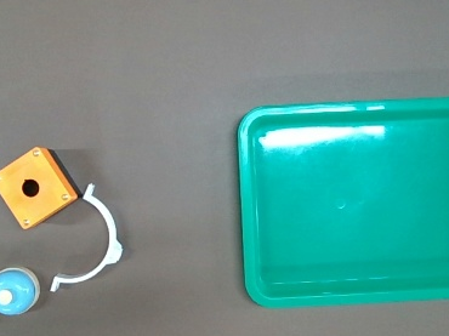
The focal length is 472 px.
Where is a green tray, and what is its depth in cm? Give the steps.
Location: (363, 197)
Opposite edges: (363, 102), (373, 302)
Size in pixels = sqrt((373 - 363)^2 + (302 - 102)^2) = 200 px
True size ≈ 26.3 cm
Depth = focal length * true size / size in pixels = 472 * 26.3 / 200 = 62.1 cm
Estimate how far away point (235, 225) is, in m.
0.641
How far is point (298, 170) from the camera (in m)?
0.638
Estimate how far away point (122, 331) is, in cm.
64.5
